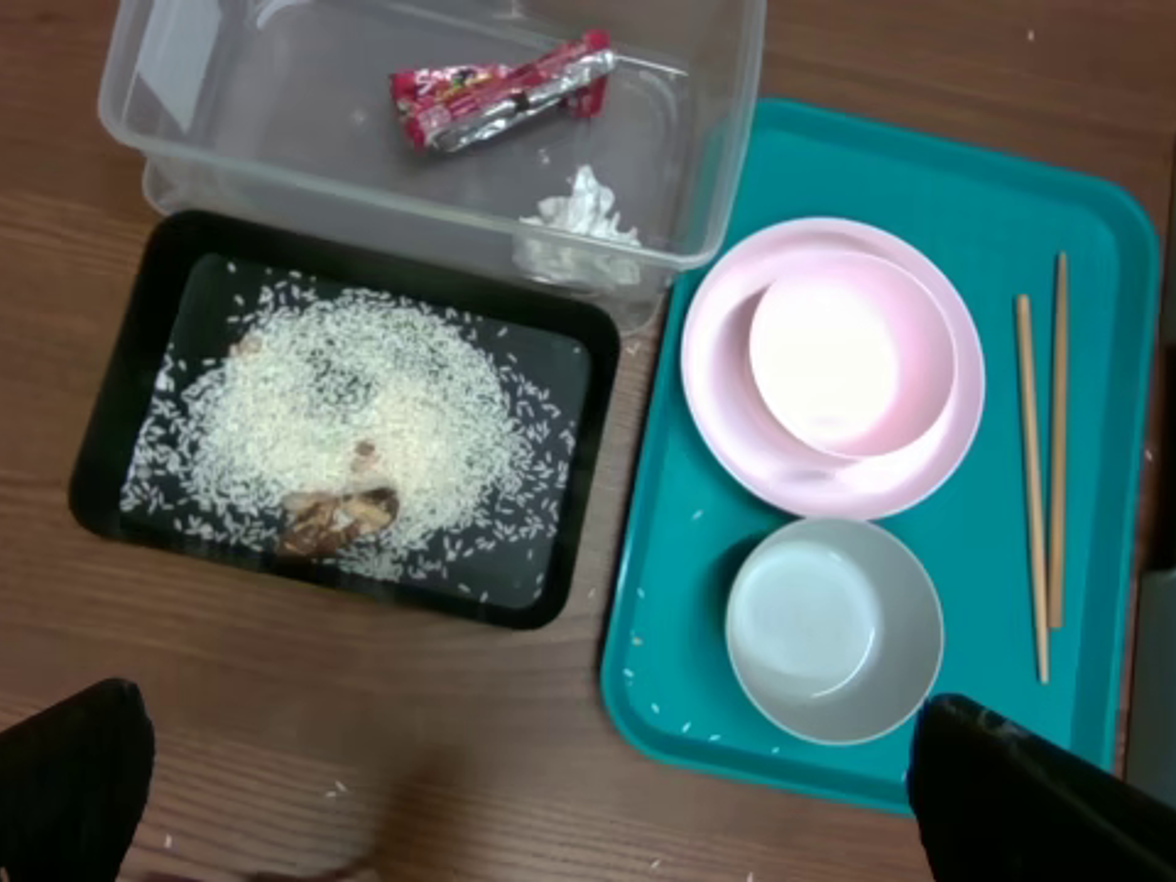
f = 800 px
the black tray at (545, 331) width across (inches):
7.5
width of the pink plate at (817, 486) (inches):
7.3
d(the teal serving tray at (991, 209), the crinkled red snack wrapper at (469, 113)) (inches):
13.6
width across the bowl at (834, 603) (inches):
4.5
